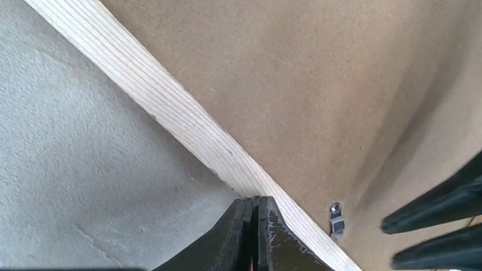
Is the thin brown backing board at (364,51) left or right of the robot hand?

The answer is right.

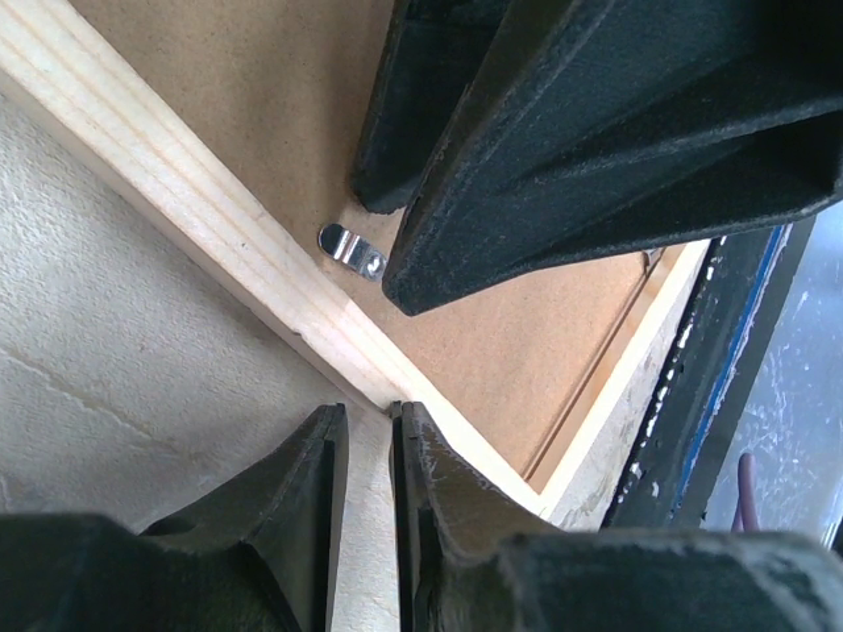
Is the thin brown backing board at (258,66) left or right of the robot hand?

The answer is left.

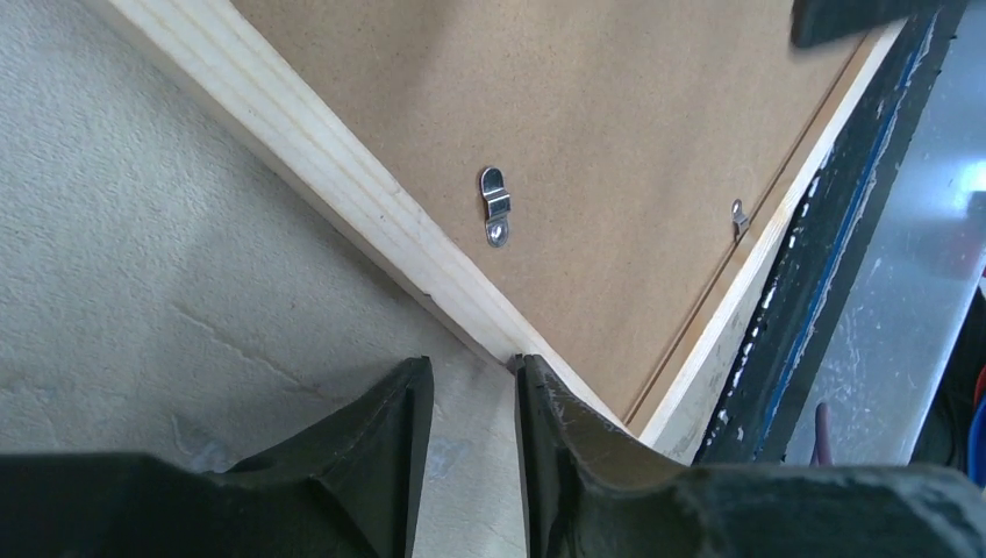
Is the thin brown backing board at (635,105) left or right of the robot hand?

The answer is right.

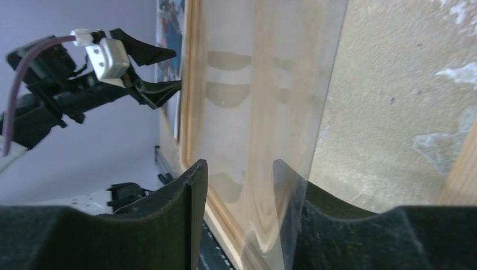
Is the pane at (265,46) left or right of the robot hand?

The answer is right.

